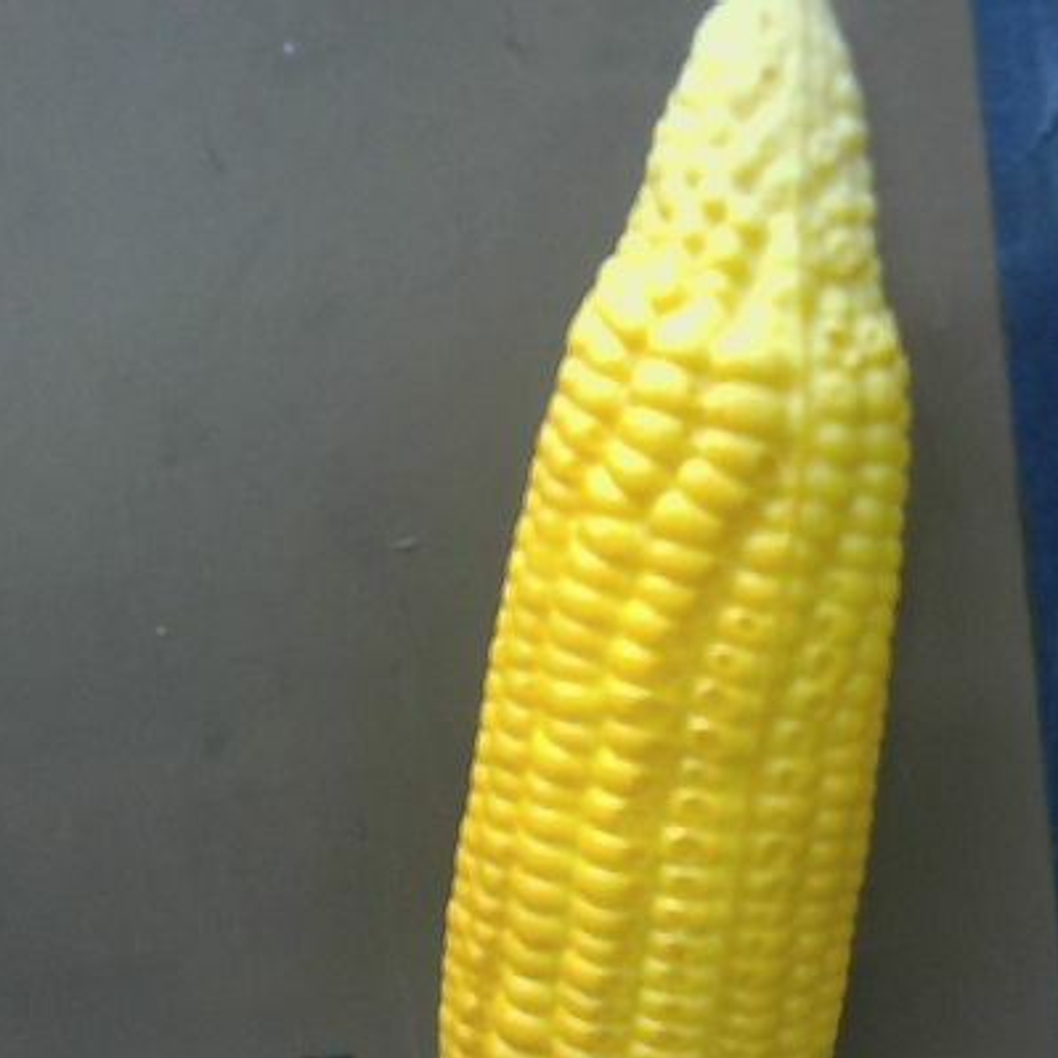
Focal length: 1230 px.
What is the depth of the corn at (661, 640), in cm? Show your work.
Real span ≈ 4.3 cm
Opposite edges: (500, 617), (885, 674)
Apparent span = sqrt((885 - 500)^2 + (674 - 617)^2) = 389 px
Depth = focal length * real span / apparent span = 1230 * 4.3 / 389 = 13.6 cm
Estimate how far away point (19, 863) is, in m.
0.19
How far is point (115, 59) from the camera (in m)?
0.15
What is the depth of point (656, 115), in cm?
14.9
